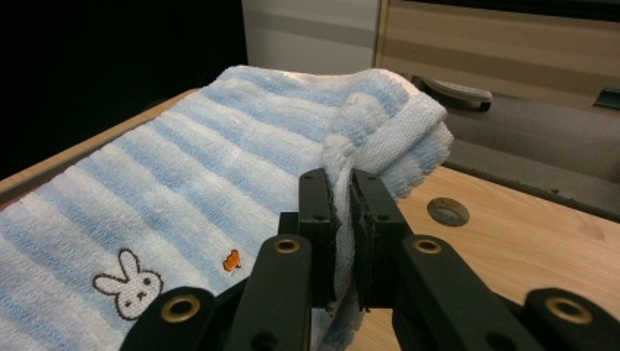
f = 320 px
Tell me the distance from the viewpoint to the spot at pixel (377, 231). I need it in centimetres.
Answer:
About 7.6 centimeters.
Tell me the distance from the viewpoint to the spot at pixel (101, 277). I need it in centimetres.
Answer:
About 11.0 centimeters.
Tell me the distance from the viewpoint to the spot at pixel (88, 87). I need it in centimetres.
Answer:
About 104.2 centimeters.
Tell me the distance from the viewpoint to the spot at pixel (168, 205). I need it in centimetres.
Answer:
About 13.4 centimeters.
Tell me the distance from the viewpoint to the spot at pixel (442, 51). I need it in centimetres.
Answer:
About 124.3 centimeters.
